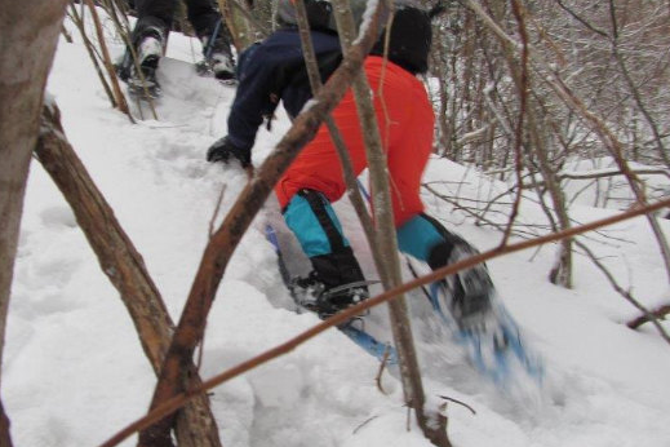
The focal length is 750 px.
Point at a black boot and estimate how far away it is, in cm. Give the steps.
Pixel: (461, 284)
Endpoints: (447, 239), (477, 327)
Apparent size = √((477 − 447)² + (327 − 239)²) = 93 px
Physical size ≈ 27.3 cm
Distance = focal length × physical size ÷ apparent size = 750 × 27.3 ÷ 93 = 220.2 cm
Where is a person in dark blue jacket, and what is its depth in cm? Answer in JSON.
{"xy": [278, 74], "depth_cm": 273.1}
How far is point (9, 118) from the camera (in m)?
1.138
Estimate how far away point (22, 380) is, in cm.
179.5
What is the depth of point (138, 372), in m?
1.840
